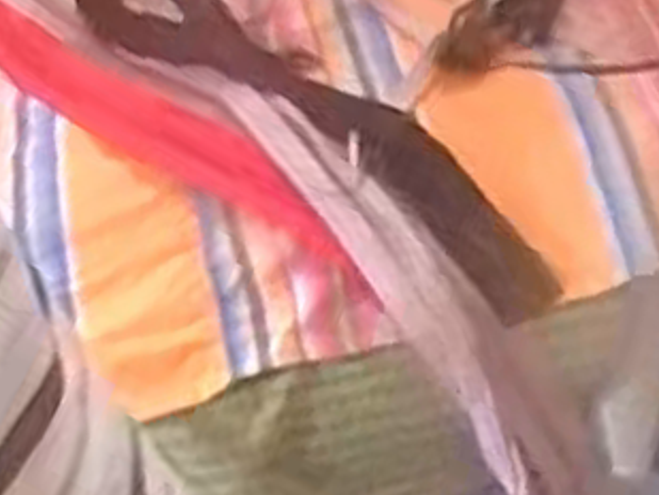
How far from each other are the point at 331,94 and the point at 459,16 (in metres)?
0.073

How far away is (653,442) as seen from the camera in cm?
68.3

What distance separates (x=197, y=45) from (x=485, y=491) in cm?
27.6

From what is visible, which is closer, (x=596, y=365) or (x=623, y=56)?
(x=596, y=365)

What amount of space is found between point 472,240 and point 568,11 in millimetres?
153

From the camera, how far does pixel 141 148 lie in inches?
28.73

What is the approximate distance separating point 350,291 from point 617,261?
4.61 inches

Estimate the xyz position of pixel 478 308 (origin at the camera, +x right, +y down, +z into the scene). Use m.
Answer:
(0.064, 0.026, 0.655)

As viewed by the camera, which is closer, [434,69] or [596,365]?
[596,365]

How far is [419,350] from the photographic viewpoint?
0.654m

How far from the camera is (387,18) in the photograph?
796 millimetres

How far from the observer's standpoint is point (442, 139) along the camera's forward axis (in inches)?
28.07

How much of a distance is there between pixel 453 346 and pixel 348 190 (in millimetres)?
86

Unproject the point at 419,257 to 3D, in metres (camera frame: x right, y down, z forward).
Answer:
(0.039, 0.004, 0.667)

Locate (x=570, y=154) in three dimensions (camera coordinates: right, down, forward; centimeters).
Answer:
(10.9, -4.2, 68.2)

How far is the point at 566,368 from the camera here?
2.120 ft

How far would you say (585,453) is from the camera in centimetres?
66.0

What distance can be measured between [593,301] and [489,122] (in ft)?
0.352

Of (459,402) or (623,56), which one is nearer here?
(459,402)

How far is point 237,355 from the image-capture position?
0.663 meters

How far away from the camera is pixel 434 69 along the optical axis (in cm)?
73.5
